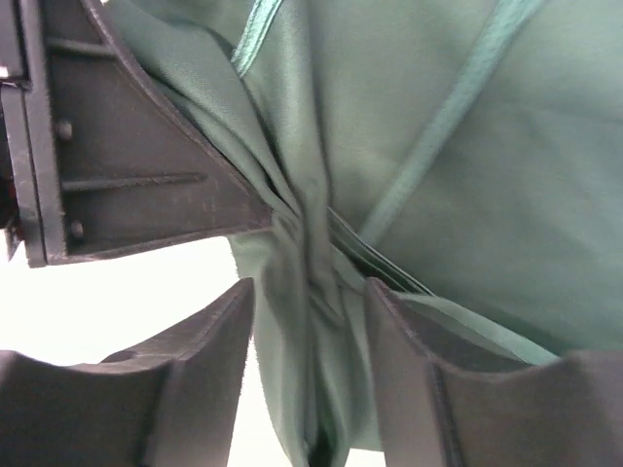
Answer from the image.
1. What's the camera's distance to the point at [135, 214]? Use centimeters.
13.0 centimeters
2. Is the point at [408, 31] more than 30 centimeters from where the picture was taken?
nope
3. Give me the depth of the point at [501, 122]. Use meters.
0.135 meters
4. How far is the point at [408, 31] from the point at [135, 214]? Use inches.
4.7 inches
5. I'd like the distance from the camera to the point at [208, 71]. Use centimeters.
15.4 centimeters
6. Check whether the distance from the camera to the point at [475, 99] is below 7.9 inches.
yep
